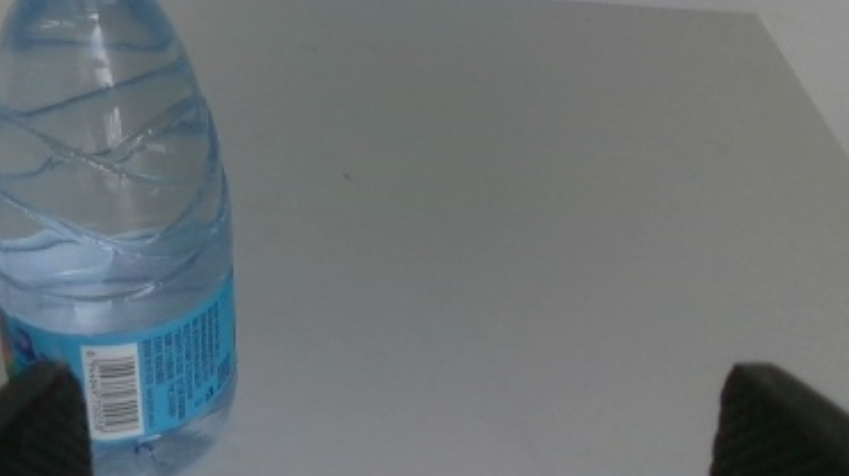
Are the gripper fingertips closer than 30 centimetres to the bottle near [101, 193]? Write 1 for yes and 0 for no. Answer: 1
